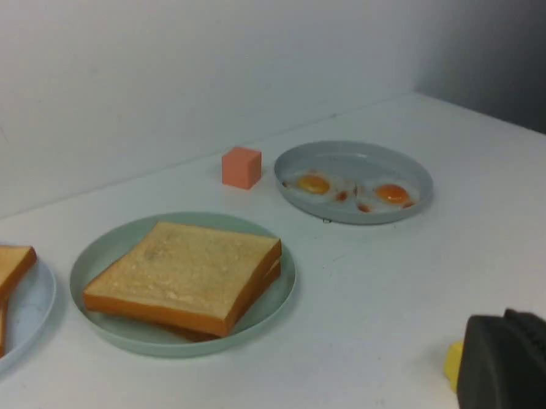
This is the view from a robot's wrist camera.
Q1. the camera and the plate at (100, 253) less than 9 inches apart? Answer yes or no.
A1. No

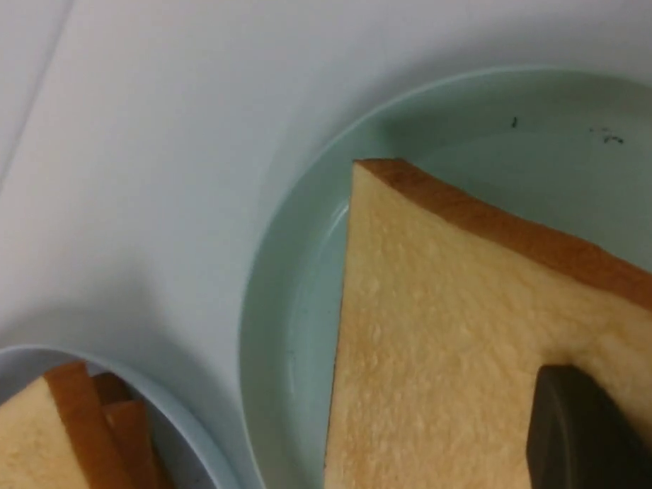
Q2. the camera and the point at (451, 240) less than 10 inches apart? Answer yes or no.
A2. Yes

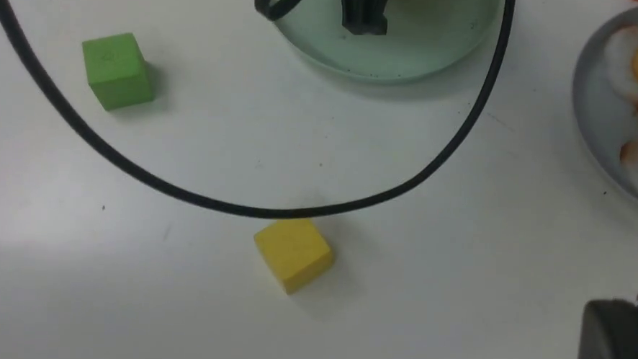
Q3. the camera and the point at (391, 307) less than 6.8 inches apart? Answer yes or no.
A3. No

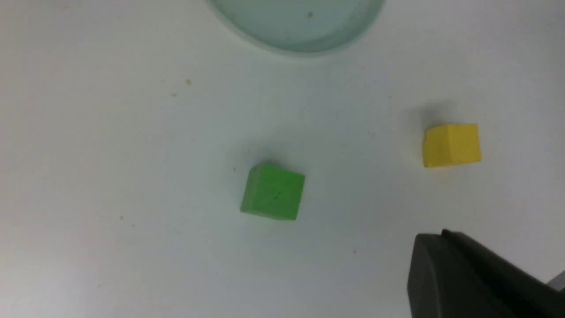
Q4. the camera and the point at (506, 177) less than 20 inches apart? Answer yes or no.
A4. Yes

